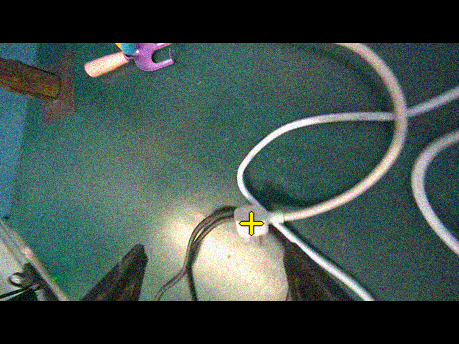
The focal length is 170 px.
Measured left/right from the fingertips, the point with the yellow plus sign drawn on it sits 4.0 cm right.
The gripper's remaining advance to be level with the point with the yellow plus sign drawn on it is 7.1 cm.
